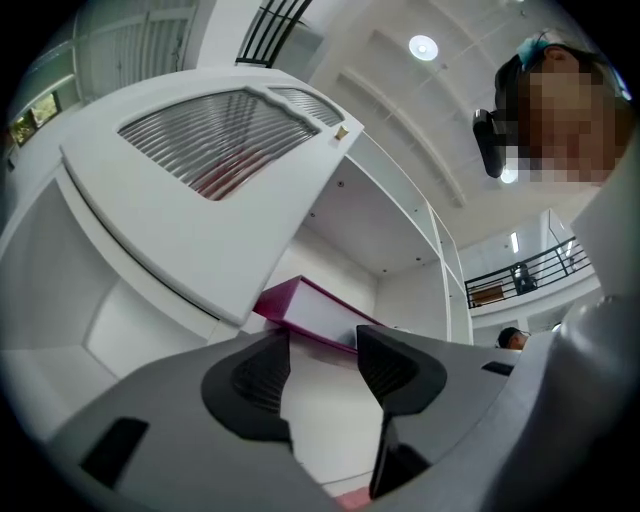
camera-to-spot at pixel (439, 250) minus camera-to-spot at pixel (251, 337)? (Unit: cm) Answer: 32.6cm.
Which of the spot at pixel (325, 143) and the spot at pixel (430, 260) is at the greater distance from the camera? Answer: The spot at pixel (430, 260).
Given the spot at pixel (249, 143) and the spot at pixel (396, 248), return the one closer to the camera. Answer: The spot at pixel (249, 143).
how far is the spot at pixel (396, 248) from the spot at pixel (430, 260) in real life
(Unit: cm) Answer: 11.7cm.
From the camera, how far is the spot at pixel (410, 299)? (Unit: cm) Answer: 39.6cm.
